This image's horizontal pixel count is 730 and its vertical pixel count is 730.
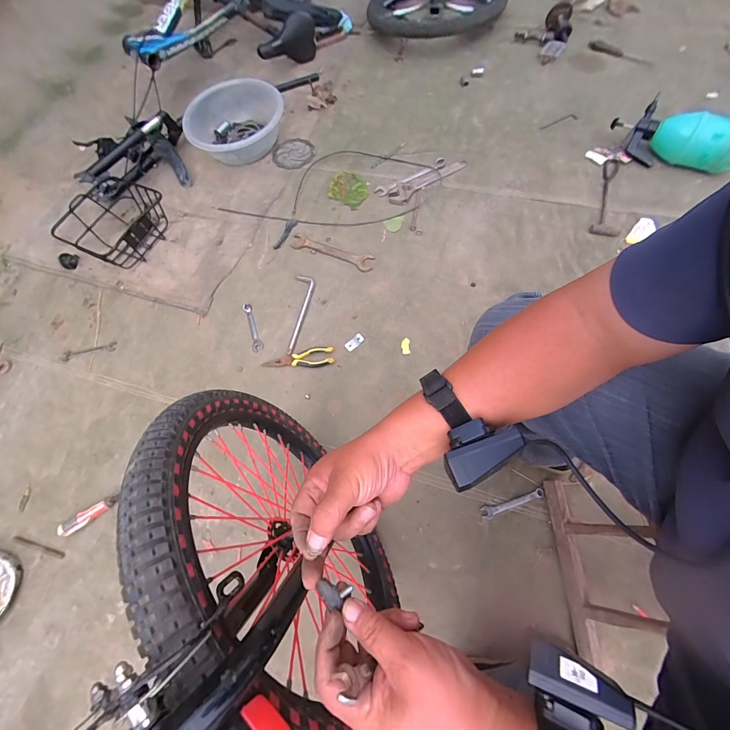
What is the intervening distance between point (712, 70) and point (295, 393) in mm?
1482

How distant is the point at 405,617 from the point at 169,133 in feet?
5.162

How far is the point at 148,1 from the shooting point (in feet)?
5.104

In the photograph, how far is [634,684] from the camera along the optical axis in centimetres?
58.2

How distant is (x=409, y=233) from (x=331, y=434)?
62.3cm

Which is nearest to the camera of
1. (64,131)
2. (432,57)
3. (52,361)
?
(52,361)

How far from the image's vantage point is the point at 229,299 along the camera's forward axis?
0.939 meters

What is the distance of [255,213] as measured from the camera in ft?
3.636

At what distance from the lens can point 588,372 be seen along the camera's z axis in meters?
0.283

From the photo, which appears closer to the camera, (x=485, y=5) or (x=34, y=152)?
(x=485, y=5)

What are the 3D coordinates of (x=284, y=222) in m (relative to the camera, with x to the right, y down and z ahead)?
(-0.260, -0.460, 1.069)

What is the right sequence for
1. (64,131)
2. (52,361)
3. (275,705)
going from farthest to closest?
(64,131) → (52,361) → (275,705)

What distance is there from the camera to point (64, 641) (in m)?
0.682

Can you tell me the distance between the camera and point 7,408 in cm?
88.7

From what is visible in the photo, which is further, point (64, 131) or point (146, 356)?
point (64, 131)

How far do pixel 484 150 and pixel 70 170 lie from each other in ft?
4.782

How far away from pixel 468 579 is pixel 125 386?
37.66 inches

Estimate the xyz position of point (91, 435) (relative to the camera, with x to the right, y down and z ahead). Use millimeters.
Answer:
(-690, 179, 833)

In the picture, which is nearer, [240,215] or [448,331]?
[448,331]

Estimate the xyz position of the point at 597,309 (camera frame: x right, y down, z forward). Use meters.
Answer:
(0.185, -0.044, 0.263)

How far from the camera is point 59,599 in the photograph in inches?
28.11

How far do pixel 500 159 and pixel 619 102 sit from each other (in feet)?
1.120

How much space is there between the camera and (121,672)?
0.228 m
